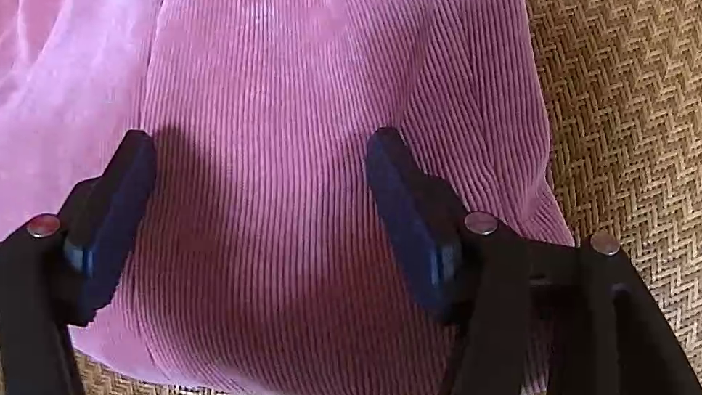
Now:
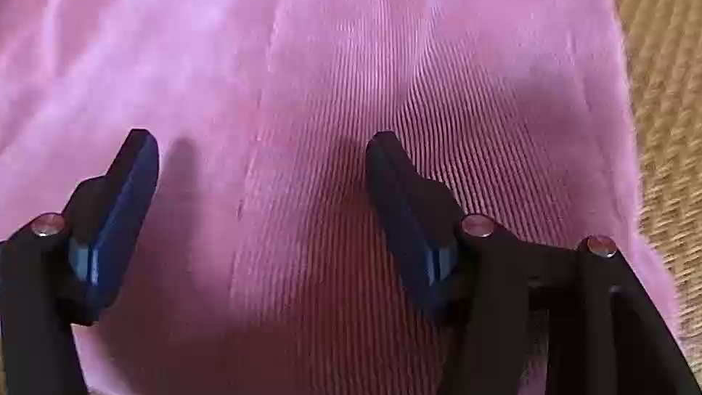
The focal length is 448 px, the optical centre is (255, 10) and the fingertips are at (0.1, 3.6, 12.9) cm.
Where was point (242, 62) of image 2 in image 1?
[137, 28]
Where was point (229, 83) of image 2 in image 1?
[128, 51]
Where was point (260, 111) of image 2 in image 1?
[149, 73]
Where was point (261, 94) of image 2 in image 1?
[150, 56]
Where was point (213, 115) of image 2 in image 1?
[116, 83]
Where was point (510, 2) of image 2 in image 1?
out of view
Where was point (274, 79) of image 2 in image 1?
[161, 40]
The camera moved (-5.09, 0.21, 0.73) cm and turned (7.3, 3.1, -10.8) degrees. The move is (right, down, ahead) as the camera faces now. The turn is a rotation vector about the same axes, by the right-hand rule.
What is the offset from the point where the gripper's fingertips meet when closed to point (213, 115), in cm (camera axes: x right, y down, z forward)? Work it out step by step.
Match in image 1: (116, 83)
Lens distortion: small
Without the rotation = (116, 83) rotated by (-7.3, -3.1, 10.8) degrees = (68, 114)
Parallax in x = 68 − 213 = -145 px
Pixels from centre = 68 − 255 = -187 px
Depth = (focal length × move right − pixels from centre × move ahead) ÷ parallax = (448 × (-5.09) − (-187) × 0.73) ÷ (-145) = (-2280.32 − (-136.51)) ÷ (-145) = -2143.81 ÷ (-145) = 14.8 cm
Right of the camera = (x − centre x) × depth ÷ focal length = (213 − 255) × 14.8 ÷ 448 = -1.4 cm
Down from the camera = (y − centre y) × depth ÷ focal length = (115 − 10) × 14.8 ÷ 448 = 3.5 cm
From the fingertips = (right, down, depth) − fingertips = (-1.4, 3.5, 14.8) − (0.1, 3.6, 12.9) = (-1.5, -0.1, 1.9) cm
If I closed now, would that point be between the fingertips? no
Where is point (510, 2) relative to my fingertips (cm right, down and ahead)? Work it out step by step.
Match in image 1: out of view, so can't triangulate
Depth ≈ 13.5 cm
Right of the camera ≈ 8.7 cm
Down from the camera ≈ -0.3 cm
From the fingertips = (right, down, depth) − fingertips = (8.7, -0.3, 13.5) − (0.1, 3.6, 12.9) = (8.6, -3.9, 0.6) cm
If I closed now, would that point be between the fingertips? no
